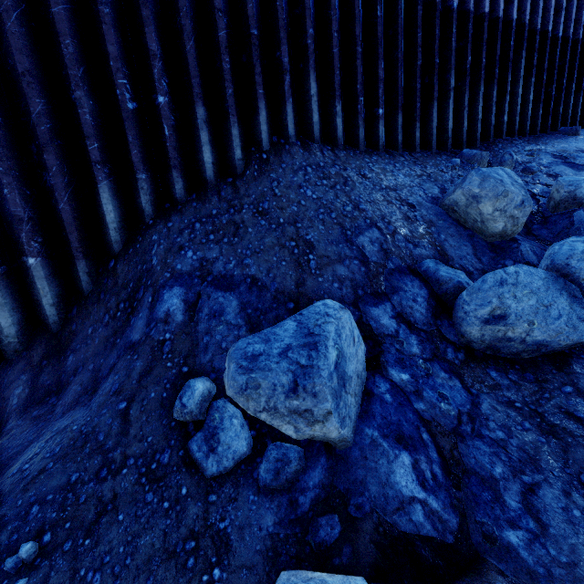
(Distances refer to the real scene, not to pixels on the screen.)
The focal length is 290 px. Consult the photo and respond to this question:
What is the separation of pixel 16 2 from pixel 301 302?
483 centimetres

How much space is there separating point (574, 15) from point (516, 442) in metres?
11.4

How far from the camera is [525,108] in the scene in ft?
25.0

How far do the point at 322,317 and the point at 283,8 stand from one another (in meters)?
5.11

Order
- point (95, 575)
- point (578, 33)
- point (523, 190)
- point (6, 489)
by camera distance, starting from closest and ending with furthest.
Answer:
point (95, 575)
point (6, 489)
point (523, 190)
point (578, 33)

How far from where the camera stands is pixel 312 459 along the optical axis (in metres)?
2.33

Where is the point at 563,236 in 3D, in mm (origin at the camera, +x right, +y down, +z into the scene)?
(4198, -854, 4516)

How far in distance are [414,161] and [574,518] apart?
18.7 ft

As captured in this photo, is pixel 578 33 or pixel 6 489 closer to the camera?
pixel 6 489

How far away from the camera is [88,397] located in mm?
3393

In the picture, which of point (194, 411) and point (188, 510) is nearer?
point (188, 510)

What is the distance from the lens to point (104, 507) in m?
2.30

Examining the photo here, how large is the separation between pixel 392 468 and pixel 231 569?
127 centimetres

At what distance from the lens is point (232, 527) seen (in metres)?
2.10

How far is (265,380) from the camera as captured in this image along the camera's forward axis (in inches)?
82.7

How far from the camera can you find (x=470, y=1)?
6.12 m

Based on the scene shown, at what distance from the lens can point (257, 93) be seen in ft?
15.4

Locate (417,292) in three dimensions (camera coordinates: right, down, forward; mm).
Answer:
(1585, 6, 3689)

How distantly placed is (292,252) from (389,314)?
4.87 feet

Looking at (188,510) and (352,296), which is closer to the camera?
(188,510)

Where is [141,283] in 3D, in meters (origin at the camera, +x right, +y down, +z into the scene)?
(-2.05, -0.12, 3.99)

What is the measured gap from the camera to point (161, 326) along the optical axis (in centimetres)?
340

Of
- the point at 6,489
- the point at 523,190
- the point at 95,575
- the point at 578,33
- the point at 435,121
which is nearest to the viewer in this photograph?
the point at 95,575
